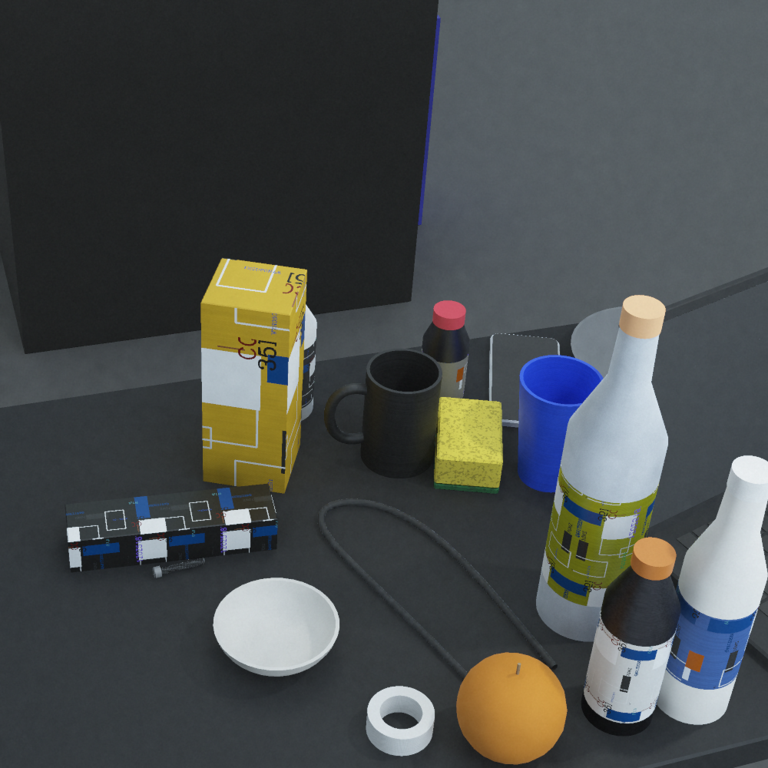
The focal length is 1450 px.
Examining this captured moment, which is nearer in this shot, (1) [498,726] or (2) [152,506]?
(1) [498,726]

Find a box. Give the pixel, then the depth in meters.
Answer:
(170, 527), 1.197 meters

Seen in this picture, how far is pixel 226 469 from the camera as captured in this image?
50.60 inches

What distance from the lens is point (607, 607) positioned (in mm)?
1044

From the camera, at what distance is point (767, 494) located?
996 millimetres

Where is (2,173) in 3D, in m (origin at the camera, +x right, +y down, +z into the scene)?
(-0.739, -0.409, 2.815)

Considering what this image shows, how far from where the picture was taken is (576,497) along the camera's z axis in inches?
43.15

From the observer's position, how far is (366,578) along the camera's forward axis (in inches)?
47.51

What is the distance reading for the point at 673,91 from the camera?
4.194 meters

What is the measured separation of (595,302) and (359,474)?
2.041 metres

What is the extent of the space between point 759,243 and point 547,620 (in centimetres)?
254.2

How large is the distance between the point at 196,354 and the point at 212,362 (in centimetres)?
182.5

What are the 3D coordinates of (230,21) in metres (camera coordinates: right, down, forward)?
(-0.286, -0.673, 2.693)

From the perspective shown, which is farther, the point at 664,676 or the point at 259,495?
the point at 259,495

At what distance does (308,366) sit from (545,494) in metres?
0.248

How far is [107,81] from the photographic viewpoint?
268.4 cm

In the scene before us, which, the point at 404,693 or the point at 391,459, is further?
the point at 391,459

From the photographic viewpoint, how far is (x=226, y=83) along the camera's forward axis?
108.89 inches
